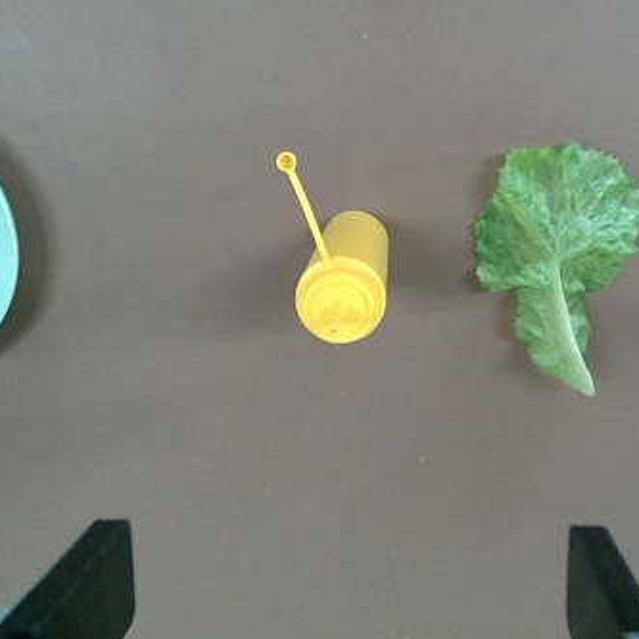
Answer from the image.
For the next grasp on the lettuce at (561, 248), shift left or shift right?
right
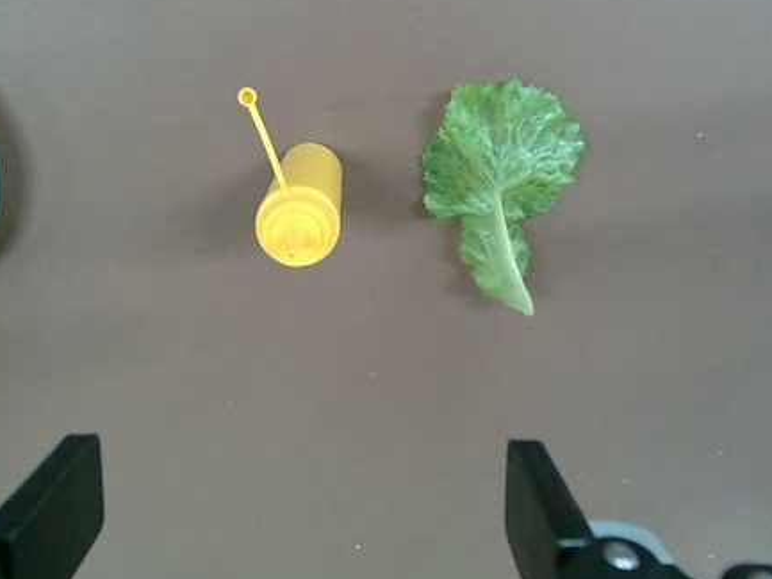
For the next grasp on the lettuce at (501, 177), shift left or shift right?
right
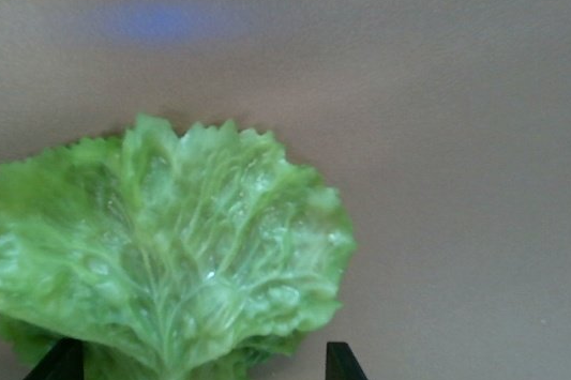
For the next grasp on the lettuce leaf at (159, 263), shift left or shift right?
left
